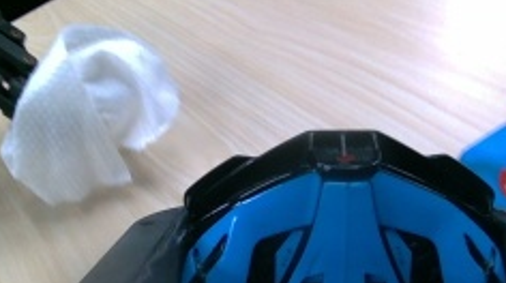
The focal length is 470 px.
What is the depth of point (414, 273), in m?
0.076
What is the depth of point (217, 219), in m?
0.078
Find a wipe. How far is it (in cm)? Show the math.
Position in the image: (97, 106)
Edge pixels: (36, 192), (141, 41)
Size in the image = sqrt((141 - 36)**2 + (192 - 41)**2) = 184 px
Actual size ~ 10.3 cm
Distance from the camera = focal length * actual size / size in the image = 470 * 10.3 / 184 = 26.3 cm
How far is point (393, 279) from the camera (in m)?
0.074
